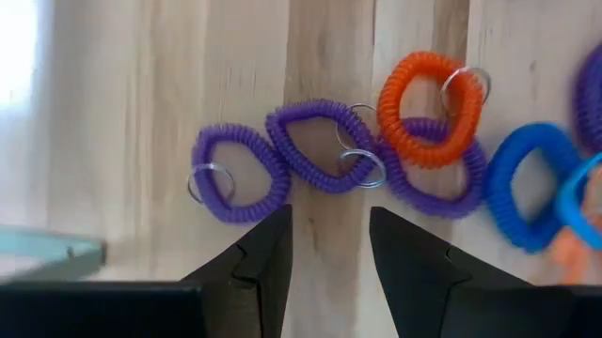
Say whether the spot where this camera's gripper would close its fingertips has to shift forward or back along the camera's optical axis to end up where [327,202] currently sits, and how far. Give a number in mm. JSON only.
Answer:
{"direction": "forward", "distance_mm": 46}

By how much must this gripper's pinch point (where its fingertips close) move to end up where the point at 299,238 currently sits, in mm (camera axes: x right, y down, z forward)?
(-12, 16, 48)

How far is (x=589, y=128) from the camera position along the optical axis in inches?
5.32

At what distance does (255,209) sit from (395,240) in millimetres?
87

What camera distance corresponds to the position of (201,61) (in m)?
0.16

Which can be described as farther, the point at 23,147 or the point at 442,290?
the point at 23,147

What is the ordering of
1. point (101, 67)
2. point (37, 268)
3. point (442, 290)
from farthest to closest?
point (101, 67)
point (37, 268)
point (442, 290)

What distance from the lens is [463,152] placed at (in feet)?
0.43

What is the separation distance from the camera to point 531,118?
0.470ft

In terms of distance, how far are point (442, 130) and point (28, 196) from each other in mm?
231

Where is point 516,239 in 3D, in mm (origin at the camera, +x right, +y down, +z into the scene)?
(98, 31, 138)

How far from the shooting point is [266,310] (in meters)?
0.07

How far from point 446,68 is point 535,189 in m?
0.07

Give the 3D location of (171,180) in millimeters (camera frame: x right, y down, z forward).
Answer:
(-72, 5, 166)

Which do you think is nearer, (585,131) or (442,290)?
(442,290)

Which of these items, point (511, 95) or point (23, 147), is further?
point (23, 147)

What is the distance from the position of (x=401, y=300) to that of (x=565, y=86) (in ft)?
0.45

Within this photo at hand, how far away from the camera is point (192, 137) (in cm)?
16.4

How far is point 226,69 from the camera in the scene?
0.16 metres

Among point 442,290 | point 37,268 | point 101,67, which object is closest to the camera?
point 442,290

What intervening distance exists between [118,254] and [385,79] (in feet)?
0.57

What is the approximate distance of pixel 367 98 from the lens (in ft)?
0.50

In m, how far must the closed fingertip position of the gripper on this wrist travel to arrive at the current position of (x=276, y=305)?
0.04

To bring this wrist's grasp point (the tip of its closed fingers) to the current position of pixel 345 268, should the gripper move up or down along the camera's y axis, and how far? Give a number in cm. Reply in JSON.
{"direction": "down", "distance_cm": 3.1}

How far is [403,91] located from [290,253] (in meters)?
0.09

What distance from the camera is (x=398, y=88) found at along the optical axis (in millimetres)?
141

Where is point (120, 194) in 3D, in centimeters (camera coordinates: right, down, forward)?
(-10.2, 1.3, 16.9)
